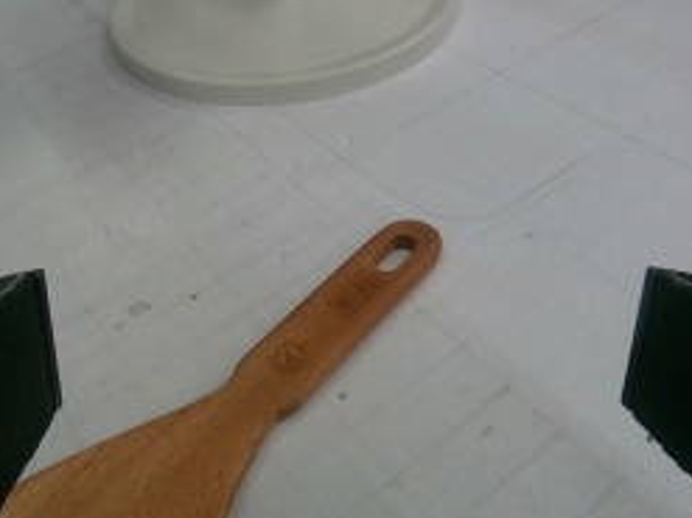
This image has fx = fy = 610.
Operator: I'm wondering whether the handle near [298, 357] is less wide than 6 centimeters.
Robot: Yes
